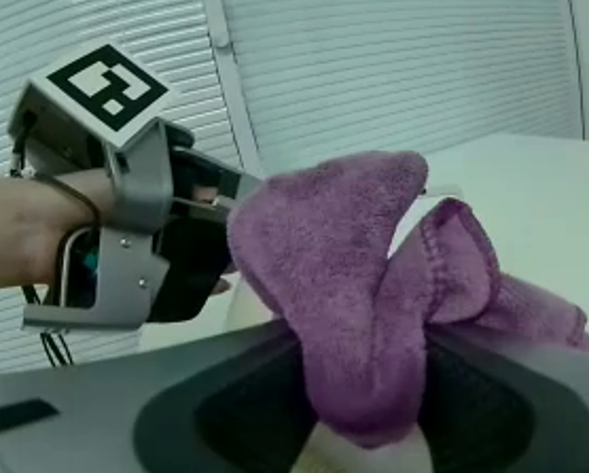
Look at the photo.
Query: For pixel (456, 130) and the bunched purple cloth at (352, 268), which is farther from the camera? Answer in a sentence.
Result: Of pixel (456, 130) and the bunched purple cloth at (352, 268), the one farther from the camera is pixel (456, 130).
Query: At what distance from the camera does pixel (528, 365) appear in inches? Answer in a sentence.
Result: Measured from the camera, pixel (528, 365) is 2.4 in away.
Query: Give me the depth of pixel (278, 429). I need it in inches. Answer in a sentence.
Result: The z-distance from the camera to pixel (278, 429) is 3.6 in.
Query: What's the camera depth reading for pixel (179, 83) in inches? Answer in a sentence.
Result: Measured from the camera, pixel (179, 83) is 21.1 in away.
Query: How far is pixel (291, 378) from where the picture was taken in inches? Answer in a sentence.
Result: Seen from the camera, pixel (291, 378) lies at a depth of 3.6 in.
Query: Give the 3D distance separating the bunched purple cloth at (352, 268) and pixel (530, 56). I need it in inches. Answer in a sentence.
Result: The straight-line distance between the bunched purple cloth at (352, 268) and pixel (530, 56) is 40.0 in.
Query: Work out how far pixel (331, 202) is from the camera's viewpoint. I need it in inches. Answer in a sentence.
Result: Pixel (331, 202) is at a depth of 4.0 in.
